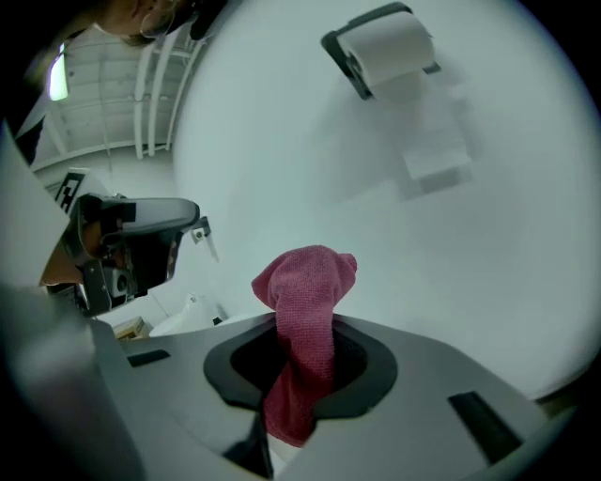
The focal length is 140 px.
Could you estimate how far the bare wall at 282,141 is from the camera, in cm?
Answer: 32.0 cm
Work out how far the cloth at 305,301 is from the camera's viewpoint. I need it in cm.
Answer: 8.1 cm
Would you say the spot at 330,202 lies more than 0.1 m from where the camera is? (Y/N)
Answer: Y
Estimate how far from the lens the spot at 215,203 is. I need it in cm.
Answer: 66.8 cm
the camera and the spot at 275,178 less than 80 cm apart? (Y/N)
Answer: Y
